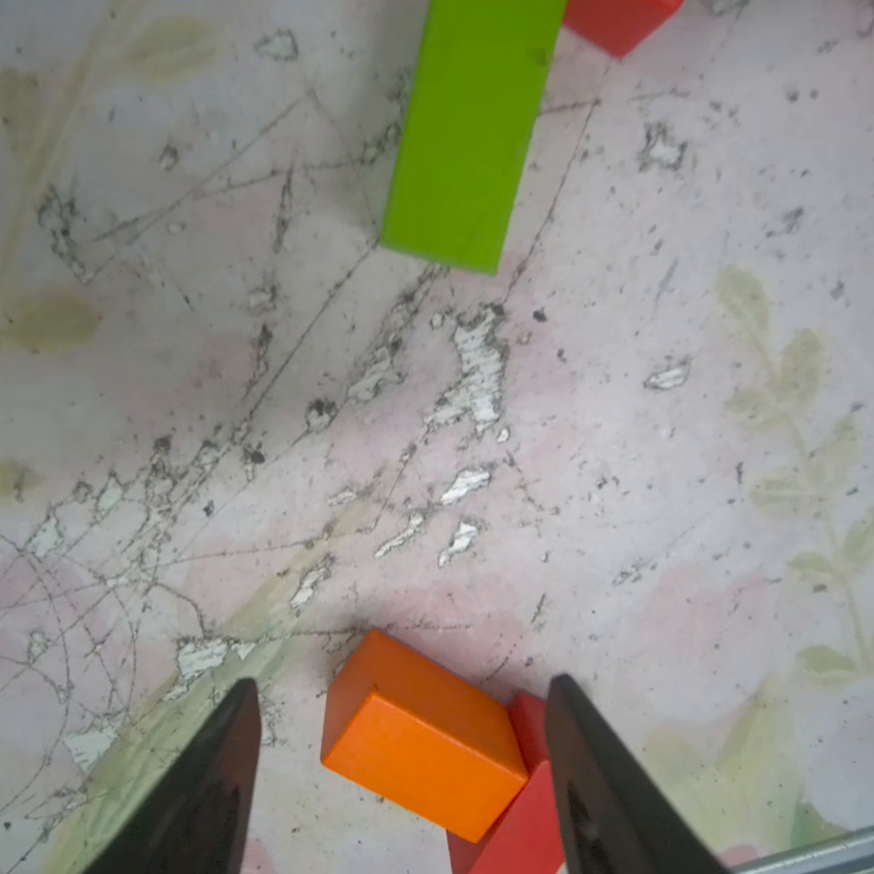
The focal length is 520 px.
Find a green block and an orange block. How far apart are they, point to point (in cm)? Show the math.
Green block: pixel (493, 22), depth ≈ 11.3 cm
Orange block: pixel (417, 736), depth ≈ 15.5 cm
Offset in the image plane ≈ 17.1 cm
Depth offset = 15.5 - 11.3 = 4.2 cm
Total distance = √(offset in the image plane² + depth offset²) = √(17.1² + 4.2²) = 17.6 cm
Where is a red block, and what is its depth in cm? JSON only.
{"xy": [519, 854], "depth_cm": 17.0}
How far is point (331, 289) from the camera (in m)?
0.15
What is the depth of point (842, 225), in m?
0.16
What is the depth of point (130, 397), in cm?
15.7
